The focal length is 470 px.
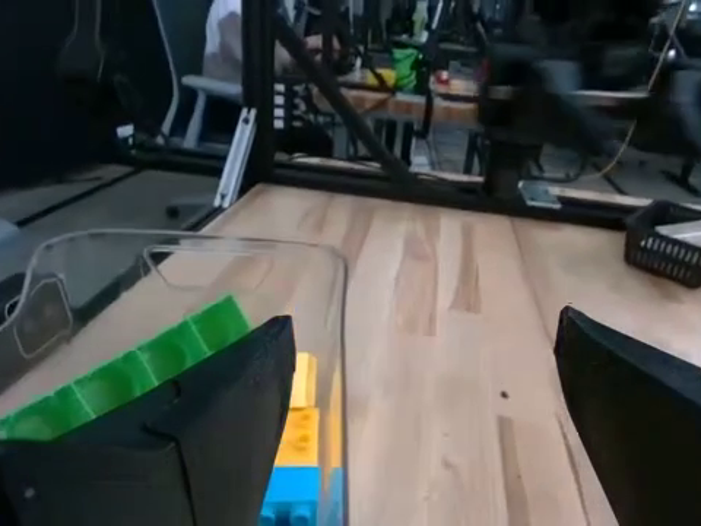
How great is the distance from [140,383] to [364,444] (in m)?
0.134

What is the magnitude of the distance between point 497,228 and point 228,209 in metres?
0.354

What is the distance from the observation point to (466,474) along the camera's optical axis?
28.1 cm

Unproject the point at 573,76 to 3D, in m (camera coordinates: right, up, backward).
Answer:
(0.162, 0.135, -0.332)

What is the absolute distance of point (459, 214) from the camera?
0.669 metres

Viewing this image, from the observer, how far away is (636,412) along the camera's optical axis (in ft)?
0.241

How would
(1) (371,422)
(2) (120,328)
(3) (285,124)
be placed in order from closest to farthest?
(1) (371,422) → (2) (120,328) → (3) (285,124)

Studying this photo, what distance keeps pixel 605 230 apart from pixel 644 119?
34.9 cm

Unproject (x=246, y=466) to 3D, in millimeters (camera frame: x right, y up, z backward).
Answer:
(-17, -34, -81)

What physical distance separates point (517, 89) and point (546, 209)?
37.6 cm

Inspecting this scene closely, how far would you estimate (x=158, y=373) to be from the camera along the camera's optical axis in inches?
10.27

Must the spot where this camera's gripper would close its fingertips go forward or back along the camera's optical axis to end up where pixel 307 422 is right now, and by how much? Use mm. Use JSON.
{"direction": "forward", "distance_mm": 171}

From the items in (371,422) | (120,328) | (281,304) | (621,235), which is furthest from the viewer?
(621,235)

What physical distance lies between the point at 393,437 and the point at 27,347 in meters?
0.249

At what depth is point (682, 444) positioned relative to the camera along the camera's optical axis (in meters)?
0.063

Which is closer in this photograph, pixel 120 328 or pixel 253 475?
pixel 253 475

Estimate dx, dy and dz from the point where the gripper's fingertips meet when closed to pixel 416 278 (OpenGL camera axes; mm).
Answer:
(50, 2, -385)

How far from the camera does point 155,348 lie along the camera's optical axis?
261mm

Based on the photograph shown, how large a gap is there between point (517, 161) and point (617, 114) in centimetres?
31.1

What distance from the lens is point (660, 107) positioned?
32.7cm

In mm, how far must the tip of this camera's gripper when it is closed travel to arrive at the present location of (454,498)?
199

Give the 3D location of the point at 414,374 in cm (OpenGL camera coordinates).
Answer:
(4.8, -8.4, -35.8)

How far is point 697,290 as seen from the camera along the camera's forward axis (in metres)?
0.506

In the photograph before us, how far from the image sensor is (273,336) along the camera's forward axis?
0.094 meters

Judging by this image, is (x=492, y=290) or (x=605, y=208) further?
(x=605, y=208)

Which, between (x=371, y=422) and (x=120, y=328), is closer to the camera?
(x=371, y=422)

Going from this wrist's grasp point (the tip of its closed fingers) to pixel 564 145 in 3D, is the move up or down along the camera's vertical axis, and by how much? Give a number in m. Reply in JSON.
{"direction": "up", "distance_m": 0.098}
